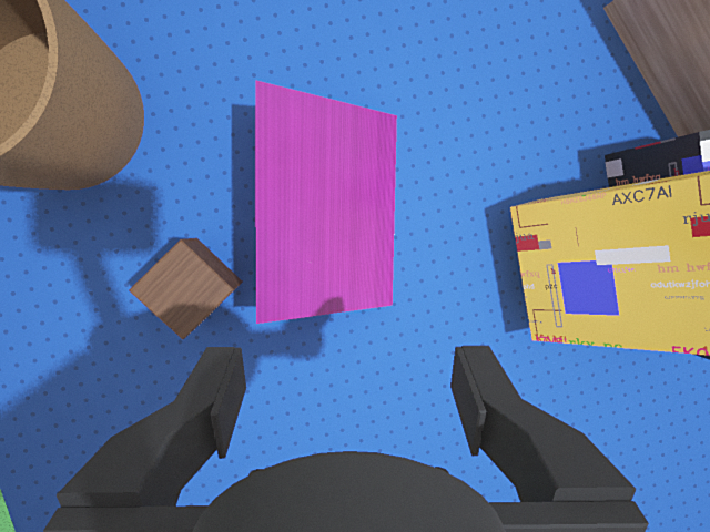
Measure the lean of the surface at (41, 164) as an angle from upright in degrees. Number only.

1

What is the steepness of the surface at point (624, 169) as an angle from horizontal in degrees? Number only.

90

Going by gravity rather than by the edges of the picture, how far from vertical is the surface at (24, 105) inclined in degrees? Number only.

90

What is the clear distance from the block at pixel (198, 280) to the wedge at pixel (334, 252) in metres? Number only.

0.013

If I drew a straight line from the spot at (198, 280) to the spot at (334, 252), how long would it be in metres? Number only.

0.073

